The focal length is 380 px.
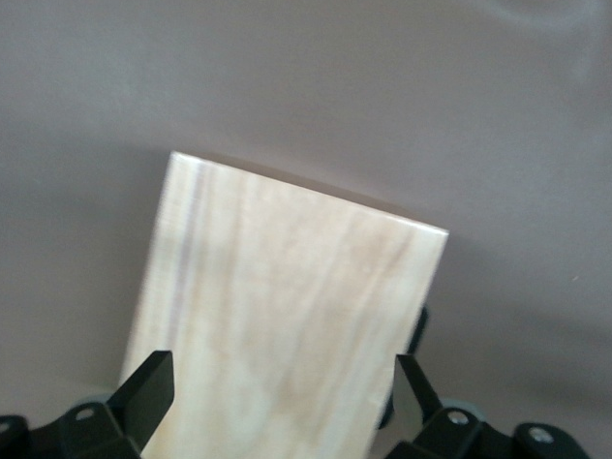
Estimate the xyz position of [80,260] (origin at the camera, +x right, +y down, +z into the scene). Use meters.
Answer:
(-0.339, 0.046, 0.563)

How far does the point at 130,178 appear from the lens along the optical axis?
0.543 m

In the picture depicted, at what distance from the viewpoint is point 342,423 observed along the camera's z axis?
378 millimetres

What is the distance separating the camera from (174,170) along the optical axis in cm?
33.1

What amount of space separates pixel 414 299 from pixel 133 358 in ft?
0.910

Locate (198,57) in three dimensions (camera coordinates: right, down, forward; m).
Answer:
(-0.148, -0.236, 0.515)

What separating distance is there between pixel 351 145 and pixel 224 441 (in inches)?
15.76

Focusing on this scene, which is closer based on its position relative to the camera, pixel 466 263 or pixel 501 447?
pixel 501 447

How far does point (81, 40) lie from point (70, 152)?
0.153m

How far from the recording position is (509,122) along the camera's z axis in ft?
1.758

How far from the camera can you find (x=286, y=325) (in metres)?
0.357

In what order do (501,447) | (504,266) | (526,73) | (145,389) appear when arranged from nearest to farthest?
(501,447), (145,389), (526,73), (504,266)

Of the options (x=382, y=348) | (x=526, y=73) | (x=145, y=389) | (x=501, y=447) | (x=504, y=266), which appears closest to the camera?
(x=501, y=447)

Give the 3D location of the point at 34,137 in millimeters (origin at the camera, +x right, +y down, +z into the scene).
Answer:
(-385, -130, 531)

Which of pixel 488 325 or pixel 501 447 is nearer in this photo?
pixel 501 447

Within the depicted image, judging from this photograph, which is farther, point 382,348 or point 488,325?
point 488,325

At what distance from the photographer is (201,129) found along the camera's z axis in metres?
0.532

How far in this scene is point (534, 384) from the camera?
1.991 ft

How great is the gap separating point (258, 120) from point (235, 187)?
0.751 feet

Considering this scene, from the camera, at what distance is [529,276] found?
1.888ft

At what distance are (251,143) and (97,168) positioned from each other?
0.225 m

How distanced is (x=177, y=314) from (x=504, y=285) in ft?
1.593

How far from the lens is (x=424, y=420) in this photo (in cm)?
11.3
